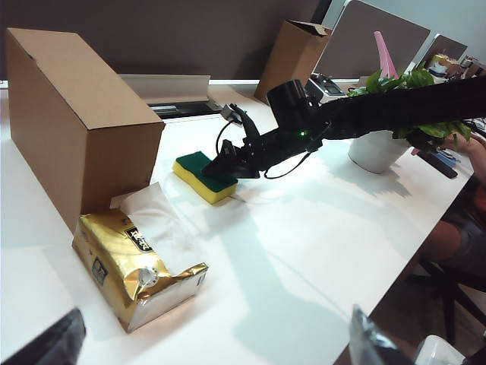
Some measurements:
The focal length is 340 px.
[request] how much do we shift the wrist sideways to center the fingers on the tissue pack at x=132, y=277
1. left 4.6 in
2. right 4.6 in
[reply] 1
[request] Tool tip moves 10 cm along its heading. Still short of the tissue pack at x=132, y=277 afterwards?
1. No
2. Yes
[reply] 2
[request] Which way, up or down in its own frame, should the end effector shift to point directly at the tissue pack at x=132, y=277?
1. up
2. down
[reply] 2
